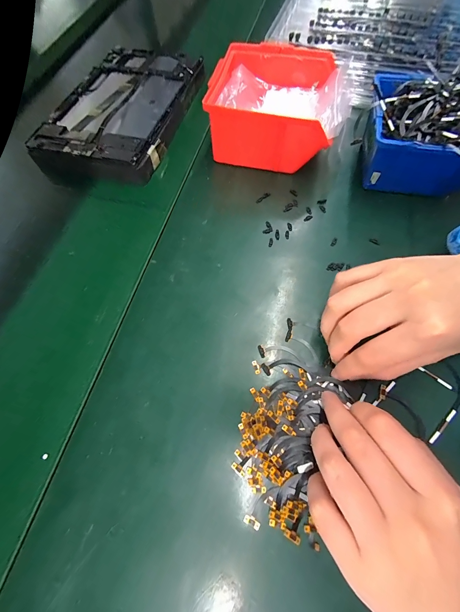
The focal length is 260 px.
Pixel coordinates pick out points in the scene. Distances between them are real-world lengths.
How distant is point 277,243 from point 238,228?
0.045 meters

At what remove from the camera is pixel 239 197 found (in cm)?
29.9

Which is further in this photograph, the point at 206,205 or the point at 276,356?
the point at 206,205

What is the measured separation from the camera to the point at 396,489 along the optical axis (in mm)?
134

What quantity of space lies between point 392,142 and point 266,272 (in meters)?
0.157

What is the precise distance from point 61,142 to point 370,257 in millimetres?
377

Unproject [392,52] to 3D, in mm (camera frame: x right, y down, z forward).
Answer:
(197, -309, 318)

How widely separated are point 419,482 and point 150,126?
41.1 centimetres

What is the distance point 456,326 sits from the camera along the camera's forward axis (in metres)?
0.140

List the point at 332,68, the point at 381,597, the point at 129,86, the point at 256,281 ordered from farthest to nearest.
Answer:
the point at 129,86
the point at 332,68
the point at 256,281
the point at 381,597

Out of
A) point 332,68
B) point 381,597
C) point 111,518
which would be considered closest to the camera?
point 381,597

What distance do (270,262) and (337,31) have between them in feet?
1.094

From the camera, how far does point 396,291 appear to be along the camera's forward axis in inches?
6.34

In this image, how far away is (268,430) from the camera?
191 mm

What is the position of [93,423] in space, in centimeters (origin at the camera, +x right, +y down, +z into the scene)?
(-10.4, 8.9, 20.0)

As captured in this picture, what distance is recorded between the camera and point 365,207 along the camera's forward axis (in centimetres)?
28.4

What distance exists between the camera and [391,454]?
0.143 meters

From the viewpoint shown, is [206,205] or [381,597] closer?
[381,597]

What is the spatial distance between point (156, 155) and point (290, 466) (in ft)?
1.163

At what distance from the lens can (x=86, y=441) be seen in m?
0.194

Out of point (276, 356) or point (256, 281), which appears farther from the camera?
point (256, 281)

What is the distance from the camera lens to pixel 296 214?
11.20 inches

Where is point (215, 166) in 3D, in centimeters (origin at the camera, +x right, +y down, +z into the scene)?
(-1.8, -16.9, 31.7)
